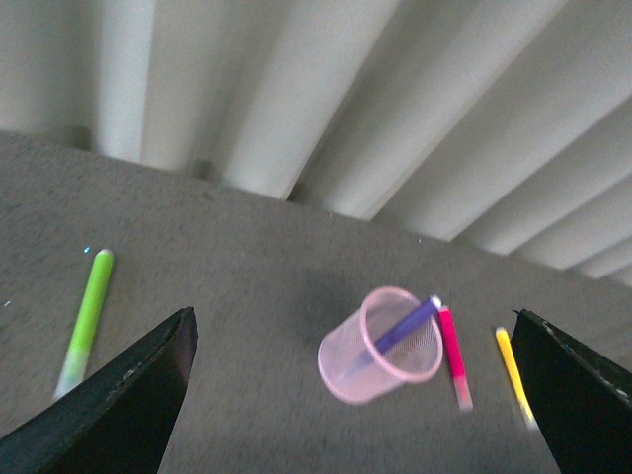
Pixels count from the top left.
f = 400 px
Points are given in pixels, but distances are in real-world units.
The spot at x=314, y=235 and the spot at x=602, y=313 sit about 61 cm from each other.
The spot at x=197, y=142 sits 46 cm from the camera.
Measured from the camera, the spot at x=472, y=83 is 40 cm away.
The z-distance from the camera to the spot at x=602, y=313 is 75 cm.
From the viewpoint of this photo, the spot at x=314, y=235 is 53 cm away.
